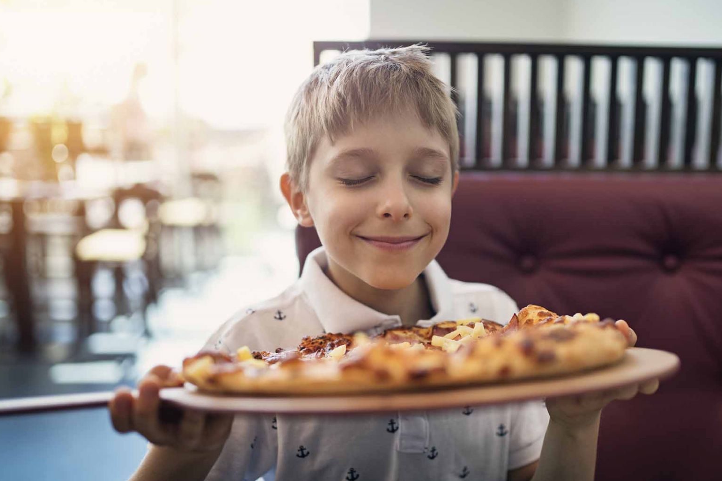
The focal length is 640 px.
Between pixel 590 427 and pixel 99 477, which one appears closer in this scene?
pixel 590 427

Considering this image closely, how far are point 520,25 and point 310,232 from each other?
3.37 m

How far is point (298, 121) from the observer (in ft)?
2.85

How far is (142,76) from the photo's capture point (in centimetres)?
553

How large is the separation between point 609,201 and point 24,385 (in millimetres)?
2952

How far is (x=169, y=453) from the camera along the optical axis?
26.2 inches

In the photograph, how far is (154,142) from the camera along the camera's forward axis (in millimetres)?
6894

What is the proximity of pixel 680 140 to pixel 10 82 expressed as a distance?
218 inches

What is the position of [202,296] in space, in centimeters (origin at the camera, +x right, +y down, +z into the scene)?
(-133, 48, 536)

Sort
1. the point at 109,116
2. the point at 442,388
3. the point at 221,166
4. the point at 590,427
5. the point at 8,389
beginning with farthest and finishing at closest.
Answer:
the point at 221,166
the point at 109,116
the point at 8,389
the point at 590,427
the point at 442,388

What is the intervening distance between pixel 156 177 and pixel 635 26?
16.3 feet

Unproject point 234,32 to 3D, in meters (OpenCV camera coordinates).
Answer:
(-1.20, -1.97, 6.02)

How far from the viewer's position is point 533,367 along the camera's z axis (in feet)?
1.42

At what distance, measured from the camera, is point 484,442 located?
2.95 ft

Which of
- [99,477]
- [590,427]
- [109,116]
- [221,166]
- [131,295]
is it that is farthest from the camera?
[221,166]

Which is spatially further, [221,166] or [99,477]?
[221,166]

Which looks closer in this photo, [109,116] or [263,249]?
[109,116]

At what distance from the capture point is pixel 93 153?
4.73 m

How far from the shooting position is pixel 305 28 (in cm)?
411

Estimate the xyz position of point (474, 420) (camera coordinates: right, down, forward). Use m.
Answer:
(0.16, 0.25, 0.90)

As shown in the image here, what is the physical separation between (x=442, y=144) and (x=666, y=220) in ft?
1.71

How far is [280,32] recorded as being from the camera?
5.41 m

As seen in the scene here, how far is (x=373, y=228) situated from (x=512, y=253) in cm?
45
